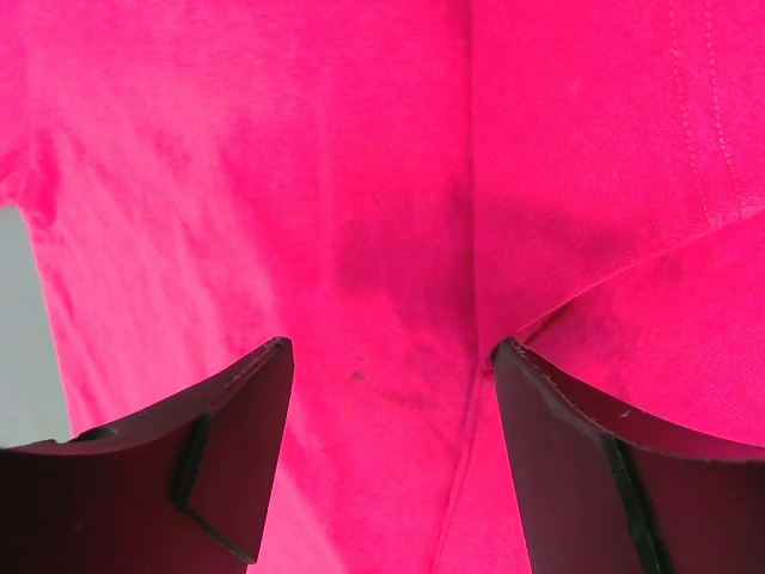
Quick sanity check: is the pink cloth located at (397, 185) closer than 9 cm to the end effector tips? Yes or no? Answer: Yes.
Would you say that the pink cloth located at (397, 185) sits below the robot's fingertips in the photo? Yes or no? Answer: No.
